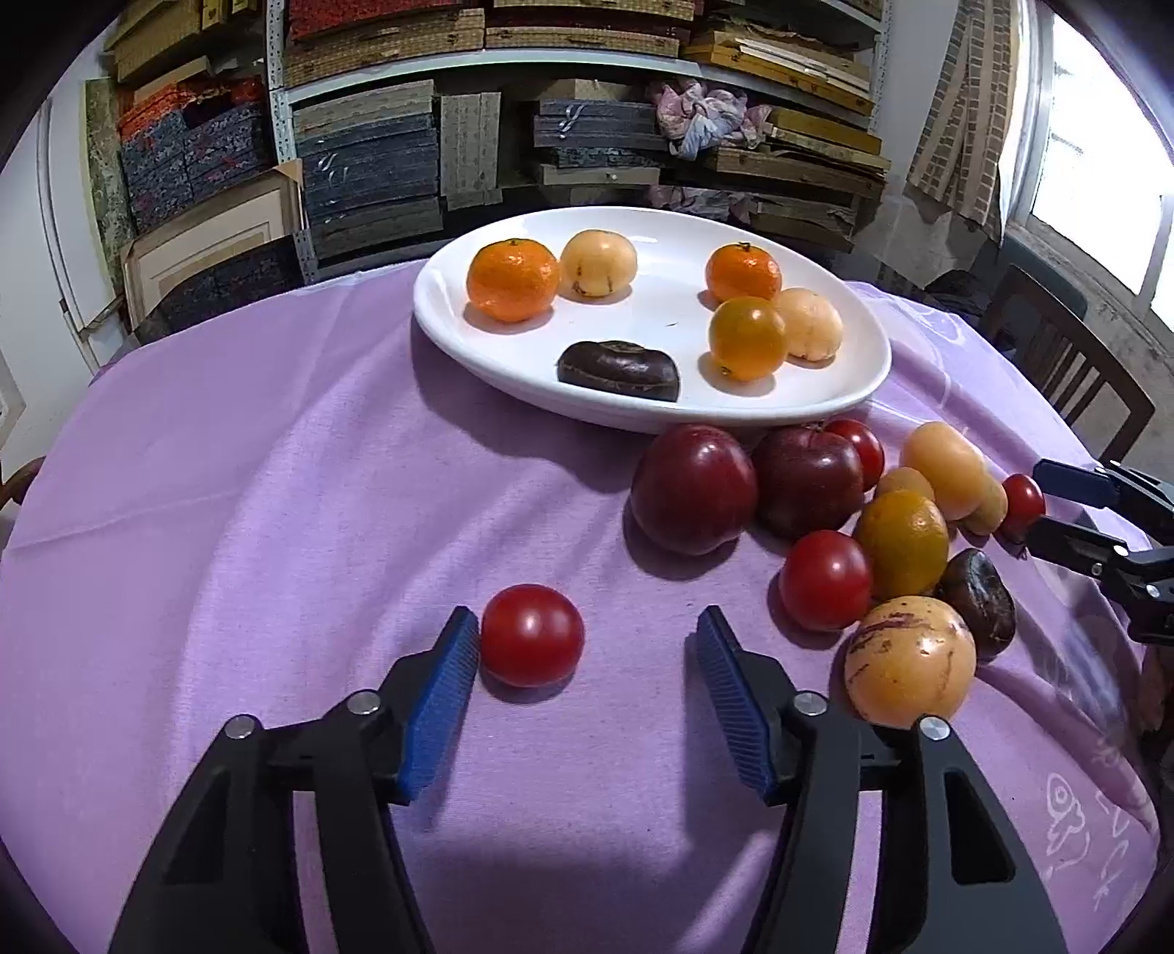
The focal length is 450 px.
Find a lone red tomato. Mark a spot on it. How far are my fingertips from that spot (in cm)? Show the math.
Where the fingertips would meet: pixel (588, 616), depth: about 13.1 cm
Lone red tomato: pixel (533, 635), depth: about 10.6 cm
Ahead = object depth - fingertip depth = 10.6 - 13.1 = -2.5 cm
Right of the fingertips: about -1.3 cm
Down from the fingertips: about -0.1 cm
Distance = sqrt(ahead^2 + right^2 + down^2) = sqrt((-2.5)^2 + (-1.3)^2 + (-0.1)^2) = 2.8 cm
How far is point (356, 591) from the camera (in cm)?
12.7
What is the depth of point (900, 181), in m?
1.019
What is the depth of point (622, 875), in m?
0.083
